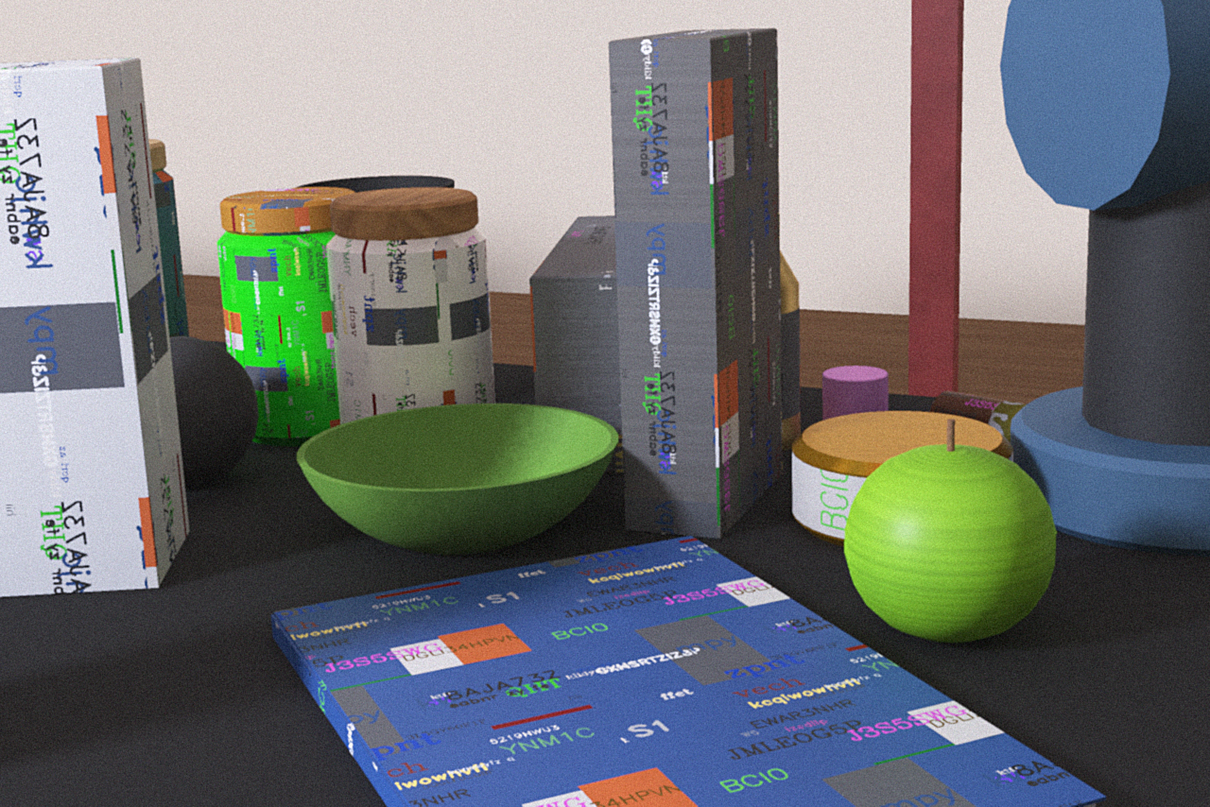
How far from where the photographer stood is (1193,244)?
610 mm

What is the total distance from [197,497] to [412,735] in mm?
292

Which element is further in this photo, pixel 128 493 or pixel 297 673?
pixel 128 493

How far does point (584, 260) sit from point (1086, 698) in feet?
1.107

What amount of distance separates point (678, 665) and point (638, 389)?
0.526 feet

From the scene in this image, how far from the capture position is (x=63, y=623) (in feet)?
1.935

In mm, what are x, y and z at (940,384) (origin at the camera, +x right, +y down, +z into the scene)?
(502, -29, 2510)

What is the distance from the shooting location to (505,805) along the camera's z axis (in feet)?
1.406

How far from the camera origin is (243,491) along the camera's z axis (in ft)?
2.413

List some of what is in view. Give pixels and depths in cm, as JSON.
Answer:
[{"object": "box", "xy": [697, 275], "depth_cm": 62.6}, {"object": "jar", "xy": [409, 300], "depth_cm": 71.9}]

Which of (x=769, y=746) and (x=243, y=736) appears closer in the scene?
(x=769, y=746)

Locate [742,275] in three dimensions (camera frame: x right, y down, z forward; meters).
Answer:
(0.054, -0.050, 0.656)

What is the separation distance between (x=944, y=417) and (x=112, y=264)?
32.9cm

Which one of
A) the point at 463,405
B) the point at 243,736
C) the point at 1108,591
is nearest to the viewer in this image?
the point at 243,736

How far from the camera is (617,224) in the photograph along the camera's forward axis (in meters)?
0.633

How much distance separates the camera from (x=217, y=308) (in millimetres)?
5829

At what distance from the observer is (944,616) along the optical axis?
0.520m

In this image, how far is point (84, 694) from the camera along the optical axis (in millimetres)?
529
